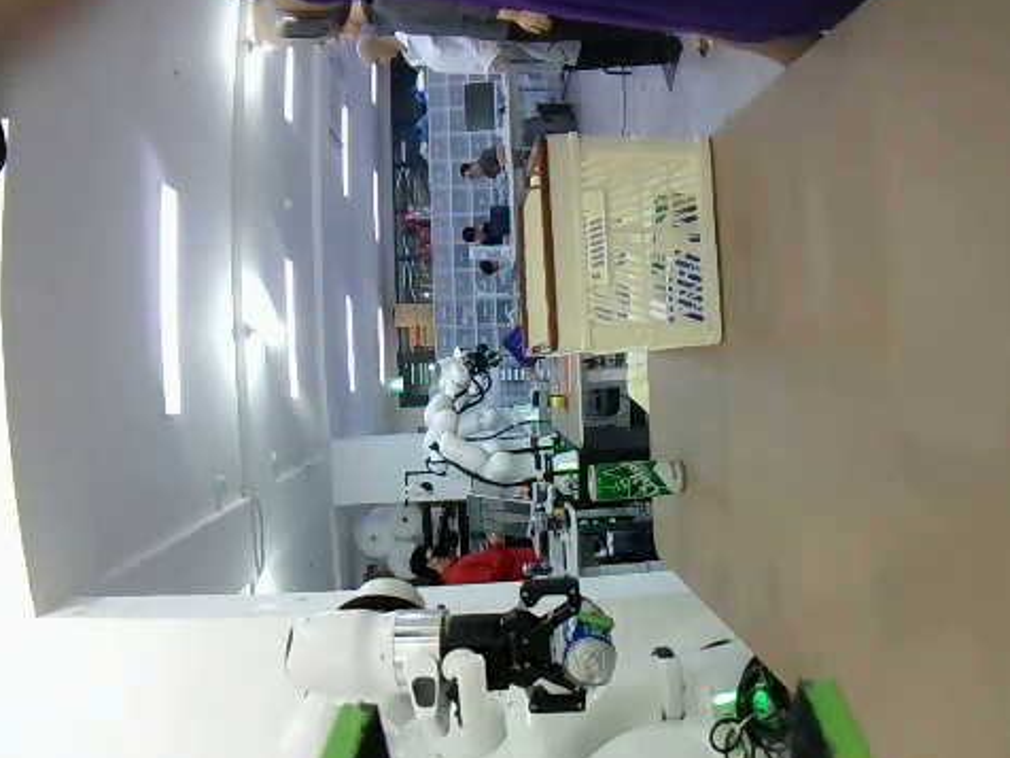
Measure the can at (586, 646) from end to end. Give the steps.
Actual span ≈ 7.7 cm
Edge pixels: (583, 610), (590, 686)
Span in pixels = √((590 - 583)² + (686 - 610)²) = 76 px
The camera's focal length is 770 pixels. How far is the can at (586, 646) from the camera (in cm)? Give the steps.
Depth = focal length · actual span / span in pixels = 770 · 7.7 / 76 = 78.0 cm
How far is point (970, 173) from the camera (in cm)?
40.2
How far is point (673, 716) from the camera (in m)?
1.082
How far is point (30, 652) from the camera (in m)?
1.560
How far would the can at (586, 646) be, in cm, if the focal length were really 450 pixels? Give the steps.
Depth = focal length · actual span / span in pixels = 450 · 7.7 / 76 = 45.6 cm
